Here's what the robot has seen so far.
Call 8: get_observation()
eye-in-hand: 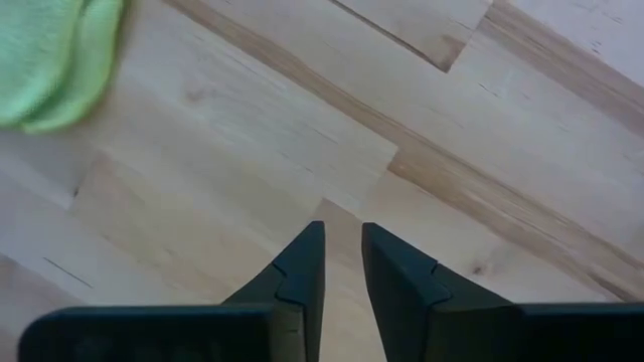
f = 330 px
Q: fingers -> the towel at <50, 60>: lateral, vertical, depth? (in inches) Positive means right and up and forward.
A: [-6.2, 2.2, 3.6]
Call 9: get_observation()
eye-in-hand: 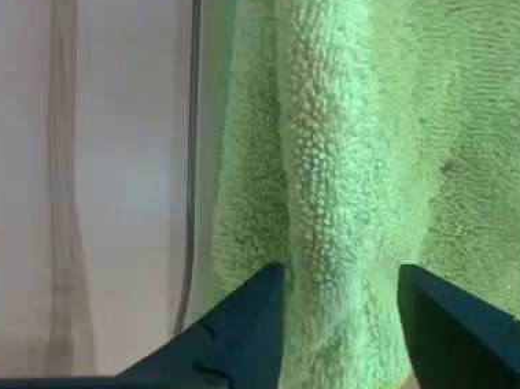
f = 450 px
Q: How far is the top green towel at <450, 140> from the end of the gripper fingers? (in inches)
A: 2.8
